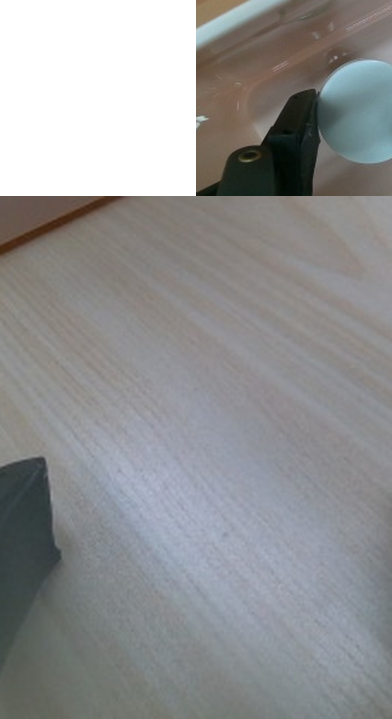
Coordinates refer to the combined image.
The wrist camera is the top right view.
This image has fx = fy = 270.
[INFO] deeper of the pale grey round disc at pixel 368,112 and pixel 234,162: pale grey round disc at pixel 368,112
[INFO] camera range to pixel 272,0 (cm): 5
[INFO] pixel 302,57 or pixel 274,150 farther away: pixel 302,57
